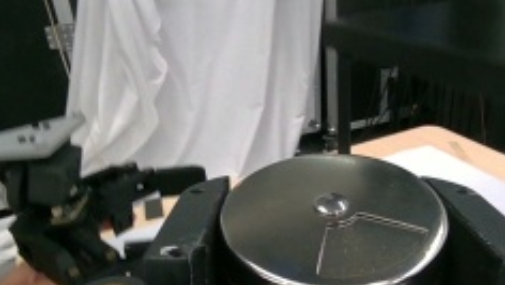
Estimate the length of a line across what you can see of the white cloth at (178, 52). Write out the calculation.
Actual size: about 86.4 cm
Edge pixels: (74, 48), (315, 58)
Apparent size = sqrt((315 - 74)^2 + (58 - 48)^2) = 241 px
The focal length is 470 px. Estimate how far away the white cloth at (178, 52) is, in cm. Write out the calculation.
Depth = focal length * actual size / apparent size = 470 * 86.4 / 241 = 168.5 cm
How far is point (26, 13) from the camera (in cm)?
147.6
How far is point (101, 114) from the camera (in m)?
1.577
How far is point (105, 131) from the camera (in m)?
1.602
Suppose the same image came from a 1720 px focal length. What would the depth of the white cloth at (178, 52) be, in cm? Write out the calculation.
Depth = focal length * actual size / apparent size = 1720 * 86.4 / 241 = 616.6 cm
